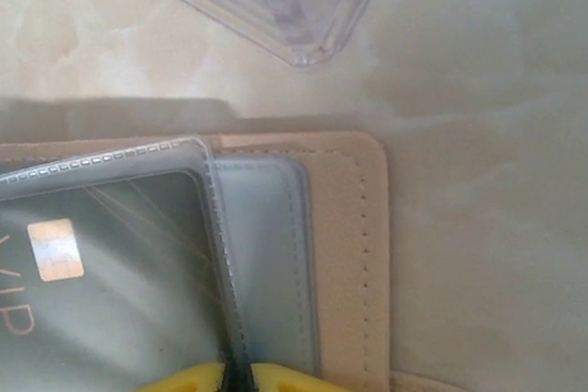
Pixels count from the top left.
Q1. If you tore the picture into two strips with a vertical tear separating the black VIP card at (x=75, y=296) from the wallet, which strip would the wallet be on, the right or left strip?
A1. right

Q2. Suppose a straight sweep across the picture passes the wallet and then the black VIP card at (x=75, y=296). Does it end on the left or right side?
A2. left

